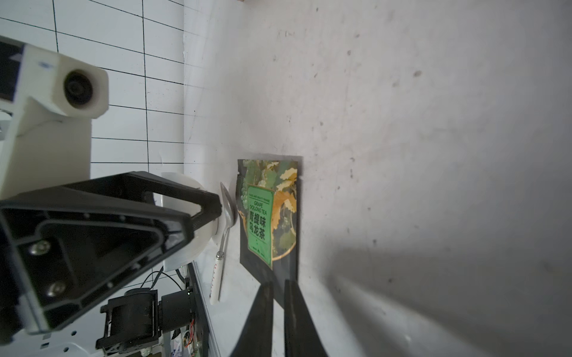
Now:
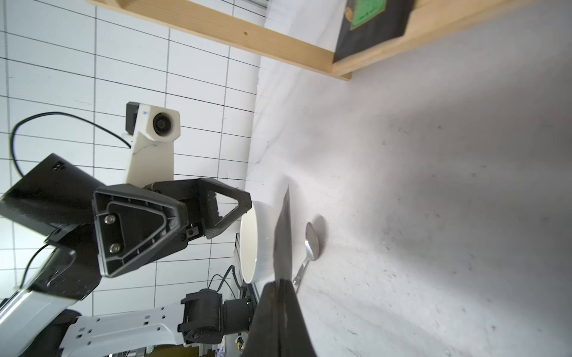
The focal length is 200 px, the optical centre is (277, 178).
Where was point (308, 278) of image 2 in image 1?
[229, 248]
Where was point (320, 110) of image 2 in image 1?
[227, 50]
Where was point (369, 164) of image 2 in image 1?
[265, 91]
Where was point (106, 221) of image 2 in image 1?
moved
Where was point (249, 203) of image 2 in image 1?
moved
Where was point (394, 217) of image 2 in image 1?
[287, 145]
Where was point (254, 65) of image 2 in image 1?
[177, 27]
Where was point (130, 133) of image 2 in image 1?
moved
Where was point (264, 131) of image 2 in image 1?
[192, 101]
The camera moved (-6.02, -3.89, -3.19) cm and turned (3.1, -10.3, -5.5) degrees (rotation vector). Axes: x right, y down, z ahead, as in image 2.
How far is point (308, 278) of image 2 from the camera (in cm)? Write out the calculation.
In image 1: (229, 248)
Lens distortion: small, but non-square pixels can throw off triangulation
Estimated depth ≈ 26.2 cm
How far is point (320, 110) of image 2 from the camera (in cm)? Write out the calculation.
In image 1: (227, 50)
Lens distortion: small, but non-square pixels can throw off triangulation
Estimated depth ≈ 27.0 cm
